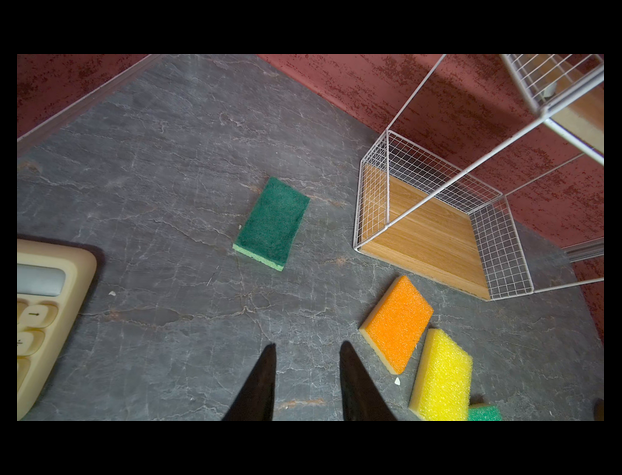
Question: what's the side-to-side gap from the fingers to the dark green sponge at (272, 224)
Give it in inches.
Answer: 1.8 inches to the left, roughly.

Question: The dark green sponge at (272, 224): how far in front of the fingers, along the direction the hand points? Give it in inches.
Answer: 7.7 inches along the approach axis.

